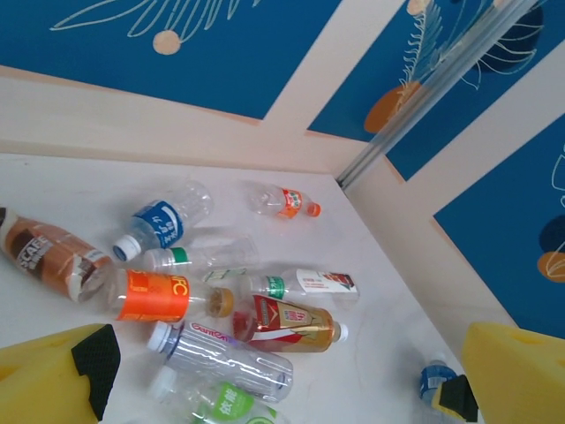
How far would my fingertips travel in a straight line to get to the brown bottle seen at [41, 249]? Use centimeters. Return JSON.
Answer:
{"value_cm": 37.2}
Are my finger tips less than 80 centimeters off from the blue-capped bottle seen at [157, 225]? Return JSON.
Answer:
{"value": true}
